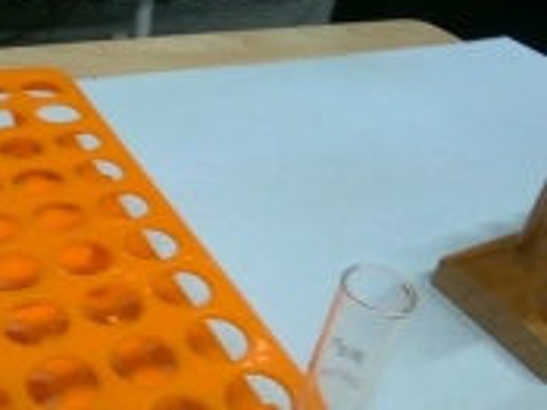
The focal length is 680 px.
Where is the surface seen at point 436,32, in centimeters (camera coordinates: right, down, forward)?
(15.5, -16.5, 68.9)

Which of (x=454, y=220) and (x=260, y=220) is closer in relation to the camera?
(x=260, y=220)

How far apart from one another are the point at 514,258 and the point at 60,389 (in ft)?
0.736

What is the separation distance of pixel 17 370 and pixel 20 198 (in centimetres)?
7.6

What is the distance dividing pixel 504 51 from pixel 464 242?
0.322m

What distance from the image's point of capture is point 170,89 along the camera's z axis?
425 mm

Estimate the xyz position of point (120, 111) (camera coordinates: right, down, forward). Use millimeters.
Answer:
(-88, -53, 387)

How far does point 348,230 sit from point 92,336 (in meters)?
0.179

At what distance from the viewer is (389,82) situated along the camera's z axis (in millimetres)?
503

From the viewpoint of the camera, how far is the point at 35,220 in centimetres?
21.5

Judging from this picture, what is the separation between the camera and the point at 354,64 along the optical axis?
52.1 cm

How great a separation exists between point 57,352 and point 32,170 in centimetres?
8.8

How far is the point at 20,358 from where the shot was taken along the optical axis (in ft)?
0.551

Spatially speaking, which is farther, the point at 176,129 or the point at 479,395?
the point at 176,129

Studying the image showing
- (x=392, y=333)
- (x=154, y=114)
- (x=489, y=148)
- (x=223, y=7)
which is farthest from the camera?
(x=223, y=7)

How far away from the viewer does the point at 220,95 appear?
43.1 centimetres

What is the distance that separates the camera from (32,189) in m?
0.233

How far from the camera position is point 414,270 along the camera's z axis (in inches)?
12.58

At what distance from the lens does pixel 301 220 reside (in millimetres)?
334

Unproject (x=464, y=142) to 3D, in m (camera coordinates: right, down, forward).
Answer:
(0.119, -0.039, 0.446)

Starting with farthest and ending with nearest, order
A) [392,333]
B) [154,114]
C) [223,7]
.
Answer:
[223,7] > [154,114] > [392,333]

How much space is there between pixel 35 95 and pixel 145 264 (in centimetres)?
12.2

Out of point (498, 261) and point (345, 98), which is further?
point (345, 98)
